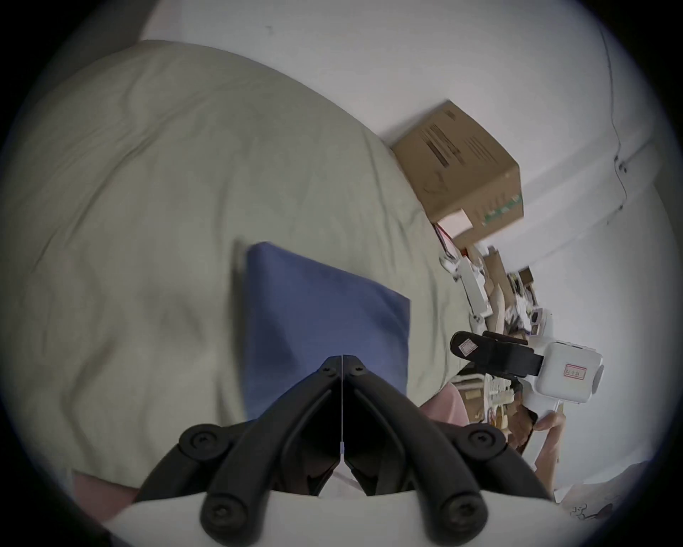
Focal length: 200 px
[request] Which sits closer to the camera, pixel (205,413) or pixel (428,307), in this frame?
[reply] Pixel (205,413)
[request] Depth of pixel (435,144) from the viewer (cm)?
[reply] 82.7 centimeters
[request] How far is pixel (228,128) from me, looking through this camera (cm)?
[reply] 23.8 centimeters
